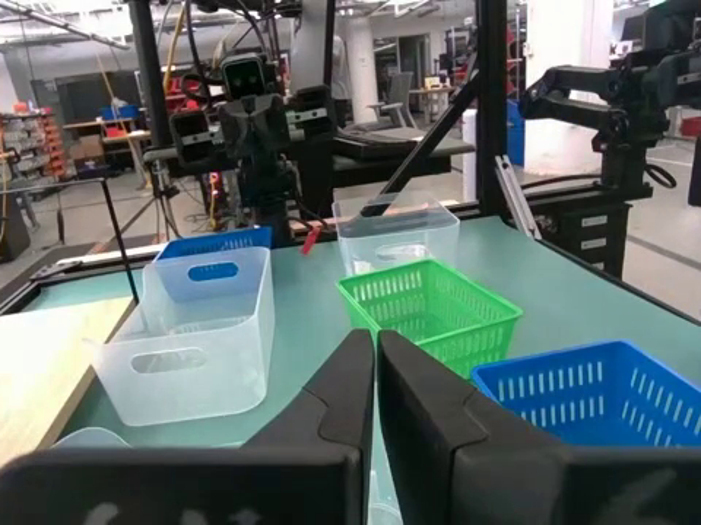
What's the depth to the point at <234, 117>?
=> 639 mm.
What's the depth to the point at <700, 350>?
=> 485 mm.
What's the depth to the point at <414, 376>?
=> 80 mm.
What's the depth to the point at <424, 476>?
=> 70 mm.
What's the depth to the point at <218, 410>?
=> 460 mm.
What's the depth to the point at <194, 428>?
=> 450 mm.
